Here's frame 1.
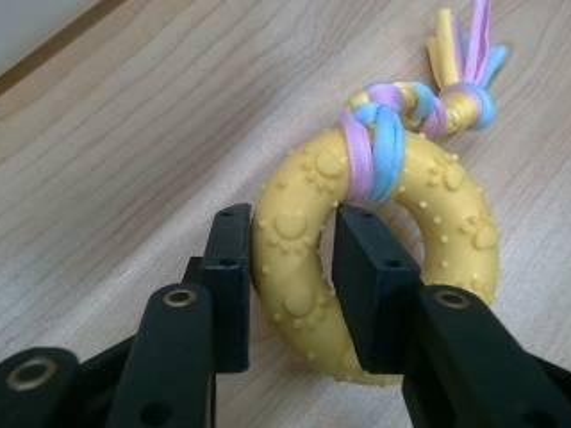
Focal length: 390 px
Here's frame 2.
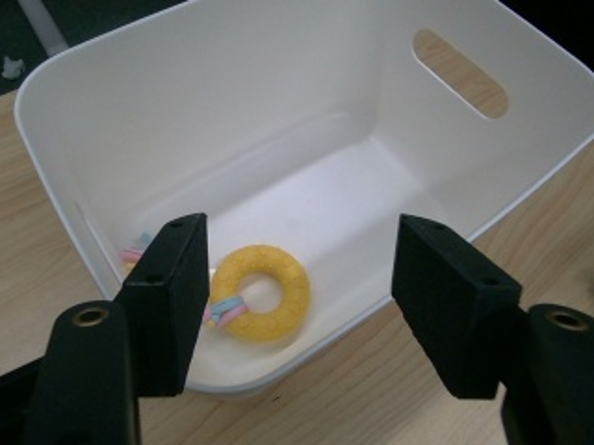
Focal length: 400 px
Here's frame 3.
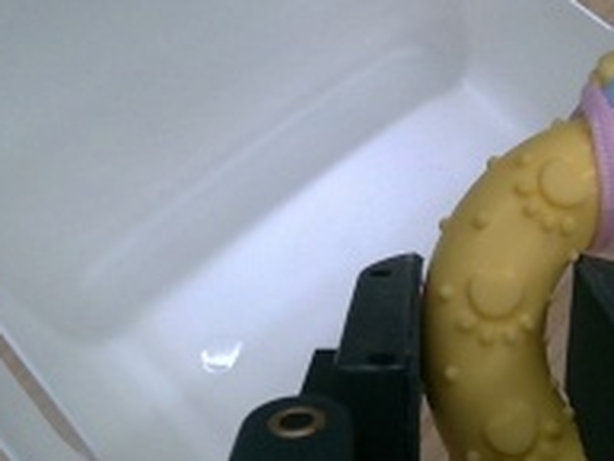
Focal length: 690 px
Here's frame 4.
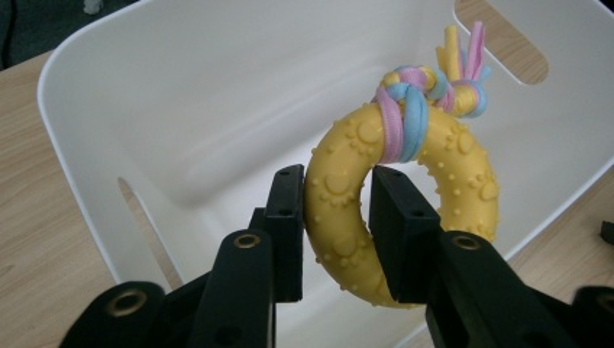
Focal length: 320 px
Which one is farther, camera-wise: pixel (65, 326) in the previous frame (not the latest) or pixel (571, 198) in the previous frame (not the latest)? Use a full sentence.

Of the two, pixel (65, 326) in the previous frame (not the latest) and pixel (571, 198) in the previous frame (not the latest), the farther is pixel (65, 326) in the previous frame (not the latest).

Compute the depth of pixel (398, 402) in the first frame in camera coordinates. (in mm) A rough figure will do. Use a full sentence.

The camera's distance to pixel (398, 402) in the first frame comes out to 121 millimetres.

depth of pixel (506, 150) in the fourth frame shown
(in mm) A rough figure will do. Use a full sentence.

Seen from the camera, pixel (506, 150) in the fourth frame shown lies at a depth of 246 millimetres.

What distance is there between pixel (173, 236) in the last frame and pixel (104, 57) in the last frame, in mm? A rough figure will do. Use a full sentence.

The distance from pixel (173, 236) in the last frame to pixel (104, 57) in the last frame is 119 millimetres.

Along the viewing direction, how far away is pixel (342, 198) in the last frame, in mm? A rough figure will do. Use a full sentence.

By my estimate, pixel (342, 198) in the last frame is 85 millimetres from the camera.

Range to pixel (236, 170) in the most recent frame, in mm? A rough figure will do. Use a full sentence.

The estimated depth of pixel (236, 170) in the most recent frame from the camera is 267 millimetres.

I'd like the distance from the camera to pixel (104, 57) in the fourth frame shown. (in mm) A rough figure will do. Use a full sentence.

The distance between the lens and pixel (104, 57) in the fourth frame shown is 149 millimetres.

